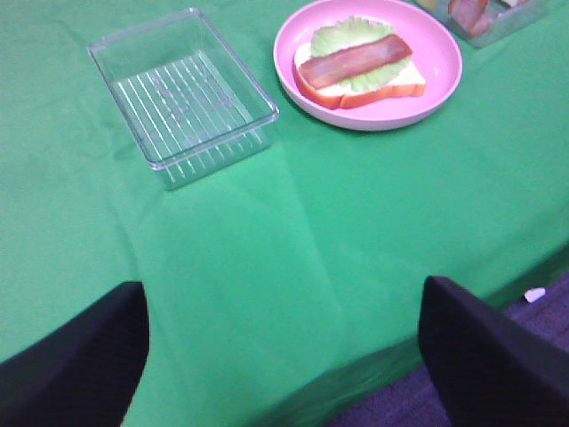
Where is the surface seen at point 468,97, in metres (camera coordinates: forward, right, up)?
(0.503, 0.212, 0.110)

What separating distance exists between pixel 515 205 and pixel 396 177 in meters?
0.113

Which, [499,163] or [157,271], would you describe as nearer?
[157,271]

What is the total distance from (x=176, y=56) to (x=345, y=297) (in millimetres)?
350

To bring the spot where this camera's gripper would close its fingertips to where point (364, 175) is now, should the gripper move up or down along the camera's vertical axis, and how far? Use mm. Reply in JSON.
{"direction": "up", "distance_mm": 50}

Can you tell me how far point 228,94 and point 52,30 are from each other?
0.259 meters

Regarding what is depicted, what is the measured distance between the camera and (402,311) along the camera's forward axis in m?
0.365

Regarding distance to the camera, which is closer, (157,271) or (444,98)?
(157,271)

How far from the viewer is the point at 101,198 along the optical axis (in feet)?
1.396

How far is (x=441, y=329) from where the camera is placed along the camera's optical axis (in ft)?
0.353

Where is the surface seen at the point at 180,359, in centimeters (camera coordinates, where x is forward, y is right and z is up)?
(34.2, -7.9, -12.8)

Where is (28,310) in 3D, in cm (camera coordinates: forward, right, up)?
(36.5, -21.0, -9.6)

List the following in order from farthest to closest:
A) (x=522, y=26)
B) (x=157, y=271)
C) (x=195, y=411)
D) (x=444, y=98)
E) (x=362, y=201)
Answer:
1. (x=522, y=26)
2. (x=444, y=98)
3. (x=362, y=201)
4. (x=157, y=271)
5. (x=195, y=411)

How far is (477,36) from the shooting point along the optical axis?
543mm

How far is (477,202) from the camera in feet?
1.394

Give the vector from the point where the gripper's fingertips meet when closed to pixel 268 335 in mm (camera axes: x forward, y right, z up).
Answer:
(232, -11, -82)

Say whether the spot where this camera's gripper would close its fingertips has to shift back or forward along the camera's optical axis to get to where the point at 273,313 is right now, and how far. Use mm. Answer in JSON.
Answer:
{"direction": "forward", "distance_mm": 242}

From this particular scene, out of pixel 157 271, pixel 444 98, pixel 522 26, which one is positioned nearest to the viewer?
pixel 157 271

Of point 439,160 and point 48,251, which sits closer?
point 48,251

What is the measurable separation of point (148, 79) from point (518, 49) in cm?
45.2

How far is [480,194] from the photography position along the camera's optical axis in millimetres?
430

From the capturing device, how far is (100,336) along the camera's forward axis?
9.1 centimetres

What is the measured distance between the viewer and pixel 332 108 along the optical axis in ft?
1.578

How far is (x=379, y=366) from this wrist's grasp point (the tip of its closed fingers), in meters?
0.255

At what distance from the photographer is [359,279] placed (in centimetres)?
38.0

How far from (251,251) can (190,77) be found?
23.8 centimetres

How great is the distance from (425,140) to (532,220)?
0.415 ft
